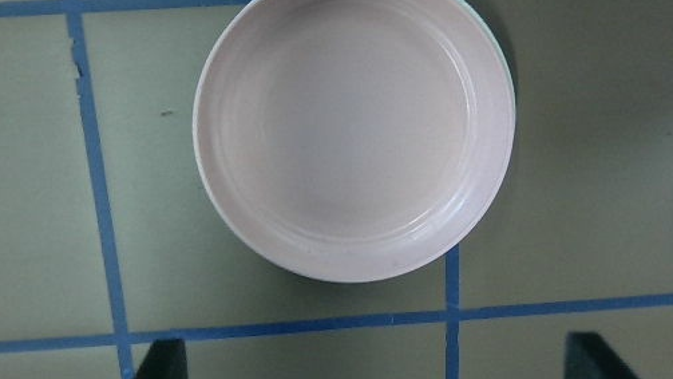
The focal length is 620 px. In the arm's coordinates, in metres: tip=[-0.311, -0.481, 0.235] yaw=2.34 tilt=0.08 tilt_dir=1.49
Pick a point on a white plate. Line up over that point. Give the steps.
White plate: pixel (353, 123)
Spot straight below the gripper: (324, 150)
Offset right in the picture ~ 0.019 m
Offset up in the picture ~ 0.017 m
Picture right, in the arm's axes = (cos(yaw), sin(yaw)) = (cos(2.34), sin(2.34)) = (-0.696, 0.718)
Picture up, in the arm's axes = (-sin(yaw), cos(yaw)) = (-0.718, -0.696)
Move = offset right * picture right + offset up * picture up = 0.019 * (-0.696, 0.718) + 0.017 * (-0.718, -0.696) = (-0.025, 0.002) m
New position = tip + move = (-0.311, -0.481) + (-0.025, 0.002) = (-0.336, -0.479) m
Length of the move = sqrt((-0.025)**2 + 0.002**2) = 0.025 m
Already lined up (within 0.02 m)? 0.025 >= 0.02, so no
